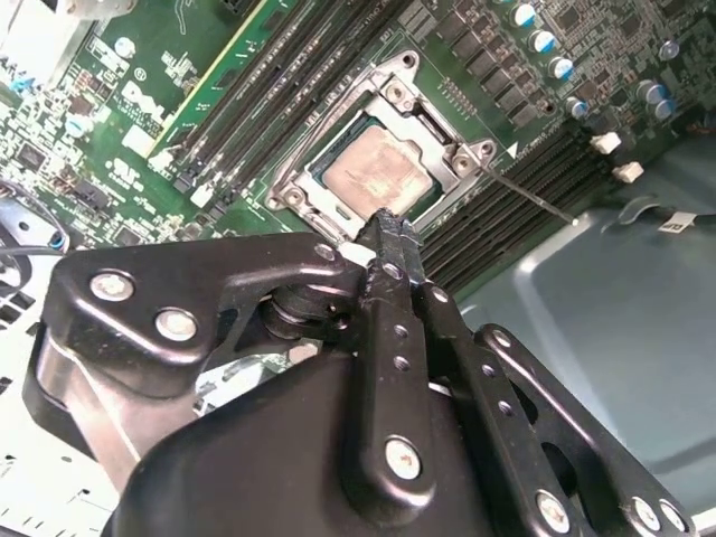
The chip at pixel column 392, row 179 width?
4.3 cm

